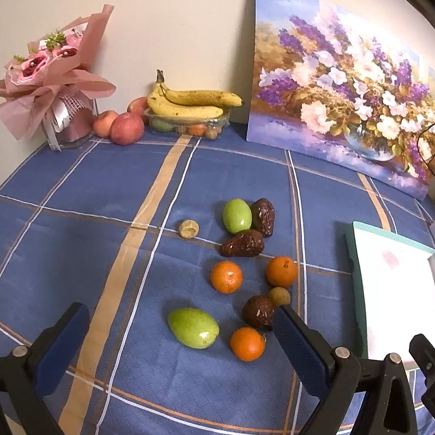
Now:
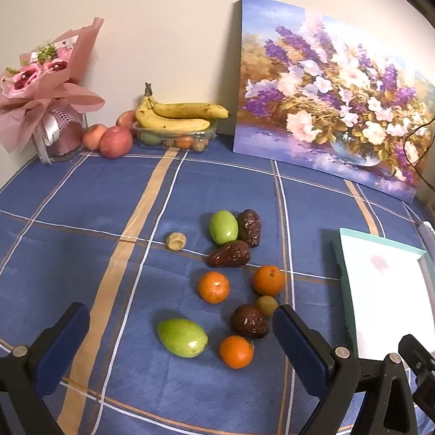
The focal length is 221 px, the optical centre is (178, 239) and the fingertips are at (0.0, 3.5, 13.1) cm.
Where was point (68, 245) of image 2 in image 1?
[77, 232]
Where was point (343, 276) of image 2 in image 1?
[355, 271]
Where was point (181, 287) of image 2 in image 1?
[193, 276]
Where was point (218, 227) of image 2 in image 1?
[231, 216]
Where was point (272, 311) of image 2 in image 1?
[281, 305]
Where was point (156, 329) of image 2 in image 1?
[167, 317]
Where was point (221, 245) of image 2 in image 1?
[234, 233]
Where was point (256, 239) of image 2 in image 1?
[270, 228]
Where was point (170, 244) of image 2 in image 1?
[183, 232]
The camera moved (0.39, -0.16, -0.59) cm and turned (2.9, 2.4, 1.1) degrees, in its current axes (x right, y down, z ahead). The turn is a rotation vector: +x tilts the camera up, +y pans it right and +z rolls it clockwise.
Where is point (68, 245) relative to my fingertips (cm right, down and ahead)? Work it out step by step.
Match in image 1: (77, 232)
Lens distortion: too large to triangulate
Depth by eye ≈ 30.7 cm
Right of the camera ≈ -16.9 cm
Down from the camera ≈ 0.9 cm
Offset = (right, down, depth) - fingertips = (-16.9, 0.9, 30.7) - (0.0, 3.5, 13.1) = (-16.9, -2.6, 17.6) cm
Between the fingers? no
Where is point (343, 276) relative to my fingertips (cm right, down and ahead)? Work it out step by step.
Match in image 1: (355, 271)
Lens distortion: too large to triangulate
Depth by eye ≈ 24.4 cm
Right of the camera ≈ 23.2 cm
Down from the camera ≈ 5.2 cm
Offset = (right, down, depth) - fingertips = (23.2, 5.2, 24.4) - (0.0, 3.5, 13.1) = (23.2, 1.7, 11.3) cm
Between the fingers? no
